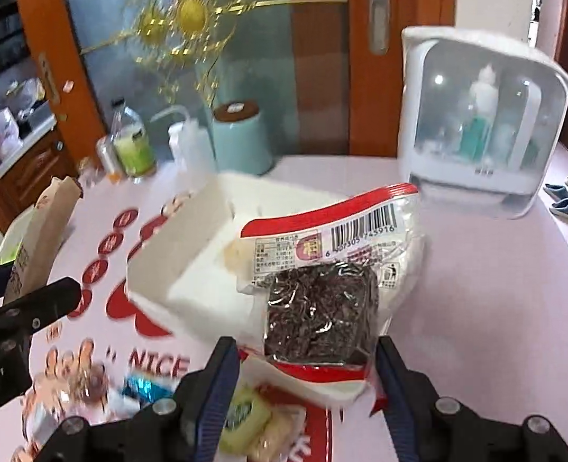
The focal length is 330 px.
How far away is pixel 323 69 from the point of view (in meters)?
0.580

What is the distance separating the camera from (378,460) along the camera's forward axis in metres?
0.259

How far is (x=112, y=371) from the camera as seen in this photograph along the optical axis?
36.2cm

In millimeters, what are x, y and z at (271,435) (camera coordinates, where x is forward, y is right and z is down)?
(269, -15, 197)

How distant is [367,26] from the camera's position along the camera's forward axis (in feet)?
1.597

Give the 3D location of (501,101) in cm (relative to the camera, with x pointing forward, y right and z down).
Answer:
(38.1, 32.3, -20.5)

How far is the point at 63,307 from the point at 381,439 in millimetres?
313

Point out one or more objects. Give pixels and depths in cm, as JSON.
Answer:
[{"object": "white bin", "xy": [175, 259], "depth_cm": 45.2}]

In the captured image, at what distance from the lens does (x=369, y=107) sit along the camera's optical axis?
23.54 inches

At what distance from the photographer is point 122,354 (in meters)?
0.381

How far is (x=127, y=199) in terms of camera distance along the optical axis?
2.107 feet

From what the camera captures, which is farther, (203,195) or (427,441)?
(203,195)

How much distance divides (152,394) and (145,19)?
0.680 m

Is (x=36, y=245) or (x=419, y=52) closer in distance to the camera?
(x=36, y=245)

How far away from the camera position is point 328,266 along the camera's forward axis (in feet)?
0.411

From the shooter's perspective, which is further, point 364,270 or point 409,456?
point 364,270

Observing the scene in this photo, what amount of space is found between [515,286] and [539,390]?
16.6cm

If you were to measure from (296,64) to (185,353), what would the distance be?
549 millimetres
